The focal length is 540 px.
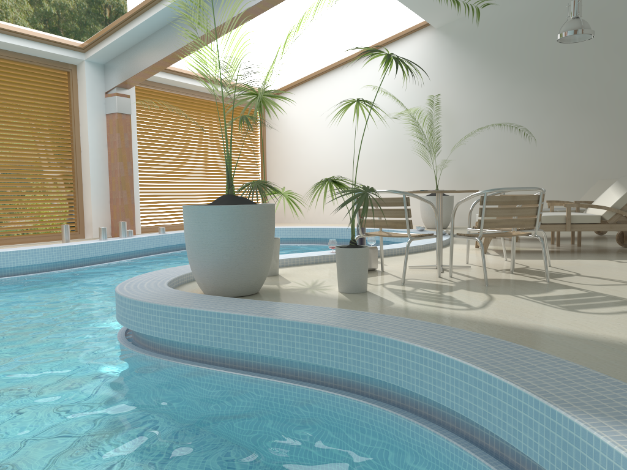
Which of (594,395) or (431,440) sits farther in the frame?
(431,440)

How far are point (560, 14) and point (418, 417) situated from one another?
10116 millimetres

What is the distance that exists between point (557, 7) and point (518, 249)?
6.03 metres

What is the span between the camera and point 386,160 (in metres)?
12.2

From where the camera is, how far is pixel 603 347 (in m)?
2.43

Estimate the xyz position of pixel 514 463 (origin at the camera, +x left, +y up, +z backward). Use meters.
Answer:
(-0.71, -0.81, -1.92)

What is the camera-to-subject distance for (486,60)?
429 inches

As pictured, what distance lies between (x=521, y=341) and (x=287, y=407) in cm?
114

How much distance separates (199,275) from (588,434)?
110 inches

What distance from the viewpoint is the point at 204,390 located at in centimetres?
270

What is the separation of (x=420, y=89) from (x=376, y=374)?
33.4 ft

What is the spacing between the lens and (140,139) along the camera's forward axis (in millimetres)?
10835

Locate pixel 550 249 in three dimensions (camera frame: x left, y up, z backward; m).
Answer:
(-2.83, -0.18, -6.48)

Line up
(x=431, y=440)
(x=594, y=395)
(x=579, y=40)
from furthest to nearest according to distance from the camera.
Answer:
1. (x=579, y=40)
2. (x=431, y=440)
3. (x=594, y=395)

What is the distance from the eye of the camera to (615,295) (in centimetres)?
363

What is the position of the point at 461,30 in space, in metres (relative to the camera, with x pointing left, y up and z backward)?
(-3.03, 4.18, -11.12)

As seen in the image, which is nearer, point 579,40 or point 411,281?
point 411,281

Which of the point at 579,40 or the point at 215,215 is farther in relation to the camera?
the point at 579,40

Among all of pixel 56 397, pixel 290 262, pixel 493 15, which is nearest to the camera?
pixel 56 397

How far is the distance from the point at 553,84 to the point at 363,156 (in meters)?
4.19

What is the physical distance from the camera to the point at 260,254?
3.75 meters

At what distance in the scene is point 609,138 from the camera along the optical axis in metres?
9.85

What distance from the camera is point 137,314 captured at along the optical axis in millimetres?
3349
